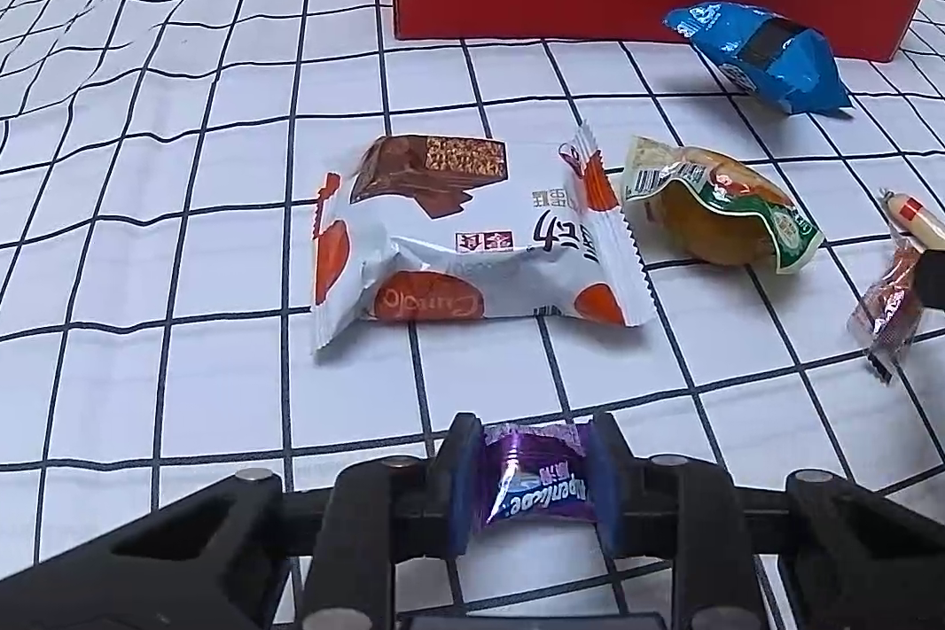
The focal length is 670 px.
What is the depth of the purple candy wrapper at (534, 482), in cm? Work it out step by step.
True size ≈ 2.0 cm
Edges: (531, 427), (536, 517)
Size in pixels = sqrt((536 - 531)^2 + (517 - 427)^2) = 90 px
Distance = focal length * true size / size in pixels = 670 * 2.0 / 90 = 14.9 cm
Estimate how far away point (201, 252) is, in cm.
19.6
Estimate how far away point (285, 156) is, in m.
0.229
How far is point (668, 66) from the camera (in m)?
0.290
